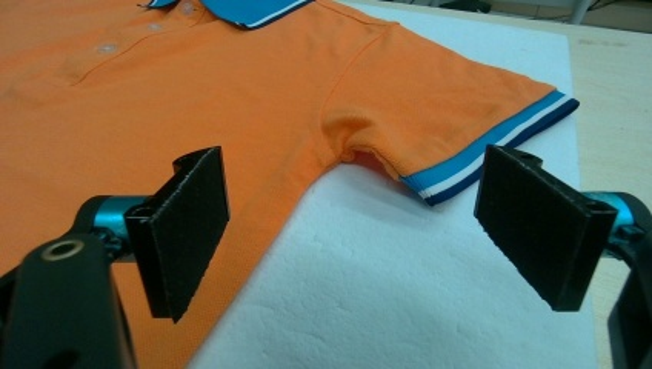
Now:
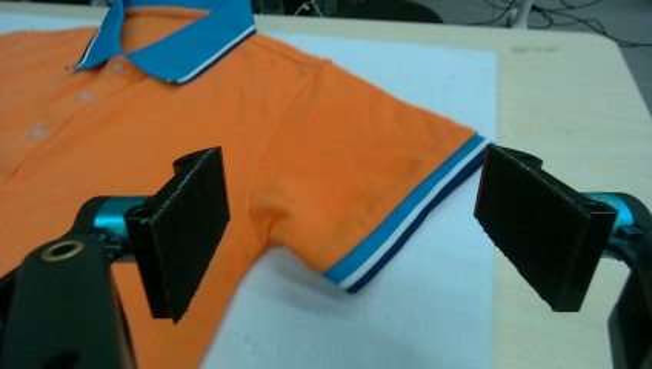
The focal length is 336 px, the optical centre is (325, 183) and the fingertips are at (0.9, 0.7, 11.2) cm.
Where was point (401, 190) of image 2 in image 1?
[480, 127]
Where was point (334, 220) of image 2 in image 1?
[412, 142]
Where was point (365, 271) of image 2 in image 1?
[446, 187]
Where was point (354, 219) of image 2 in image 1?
[433, 143]
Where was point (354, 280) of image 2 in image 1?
[438, 190]
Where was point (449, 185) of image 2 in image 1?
[532, 127]
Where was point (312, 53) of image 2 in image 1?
[380, 17]
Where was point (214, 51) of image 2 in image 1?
[282, 6]
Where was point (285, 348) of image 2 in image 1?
[358, 249]
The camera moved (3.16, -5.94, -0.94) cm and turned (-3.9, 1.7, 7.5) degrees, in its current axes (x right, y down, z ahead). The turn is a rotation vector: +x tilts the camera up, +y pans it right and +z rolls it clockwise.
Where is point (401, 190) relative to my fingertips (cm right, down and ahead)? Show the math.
In image 1: (480, 127)
Lens distortion: small
Corrected for the turn = (480, 127) rotated by (3.9, -1.7, -7.5) degrees = (460, 85)
Disparity in y = 85 - 190 = -105 px
Pixels from centre = 85 - 183 = -98 px
Depth = (focal length · move down - pixels from centre · move ahead) / disparity = (336 · (-5.94) - (-98) · (-0.94)) / (-105) = (-1995.84 - 92.12) / (-105) = -2087.96 / (-105) = 19.9 cm
Right of the camera = (x - centre x) · depth / focal length = (401 - 325) · 19.9 / 336 = 4.5 cm
Down from the camera = (y - centre y) · depth / focal length = (190 - 183) · 19.9 / 336 = 0.4 cm
From the fingertips = (right, down, depth) - fingertips = (4.5, 0.4, 19.9) - (0.9, 0.7, 11.2) = (3.6, -0.3, 8.7) cm
Is that point where the fingertips would close? no
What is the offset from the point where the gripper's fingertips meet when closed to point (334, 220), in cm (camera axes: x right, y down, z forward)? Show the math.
In image 1: (412, 142)
Lens distortion: small
Corrected for the turn = (412, 142) rotated by (3.9, -1.7, -7.5) degrees = (395, 109)
Disparity in y = 109 - 220 = -111 px
Pixels from centre = 109 - 183 = -74 px
Depth = (focal length · move down - pixels from centre · move ahead) / disparity = (336 · (-5.94) - (-74) · (-0.94)) / (-111) = (-1995.84 - 69.56) / (-111) = -2065.4 / (-111) = 18.6 cm
Right of the camera = (x - centre x) · depth / focal length = (334 - 325) · 18.6 / 336 = 0.5 cm
Down from the camera = (y - centre y) · depth / focal length = (220 - 183) · 18.6 / 336 = 2.0 cm
From the fingertips = (right, down, depth) - fingertips = (0.5, 2.0, 18.6) - (0.9, 0.7, 11.2) = (-0.4, 1.3, 7.4) cm
Is that point where the fingertips would close? no
